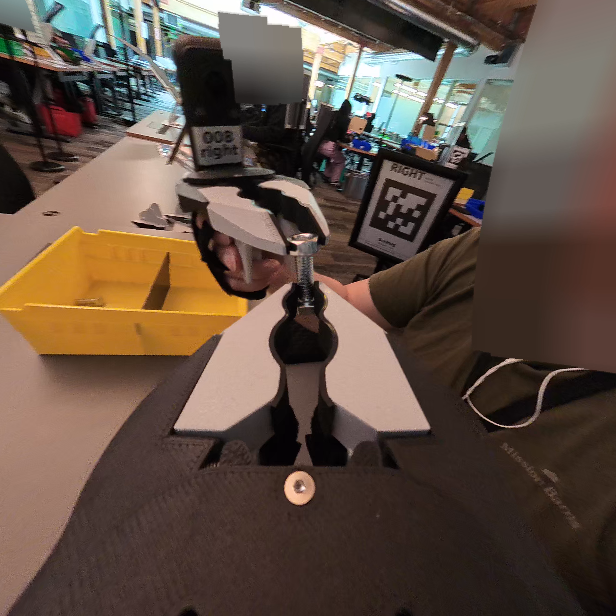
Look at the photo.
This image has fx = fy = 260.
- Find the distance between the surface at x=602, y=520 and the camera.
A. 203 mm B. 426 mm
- A.
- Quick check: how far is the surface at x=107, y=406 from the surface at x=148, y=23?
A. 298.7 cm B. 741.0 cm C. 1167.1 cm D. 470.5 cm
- B.
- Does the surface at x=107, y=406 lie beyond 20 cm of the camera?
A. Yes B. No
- A.
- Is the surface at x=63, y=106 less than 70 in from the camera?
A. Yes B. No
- B.
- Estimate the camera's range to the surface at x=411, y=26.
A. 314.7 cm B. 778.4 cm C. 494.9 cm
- C.
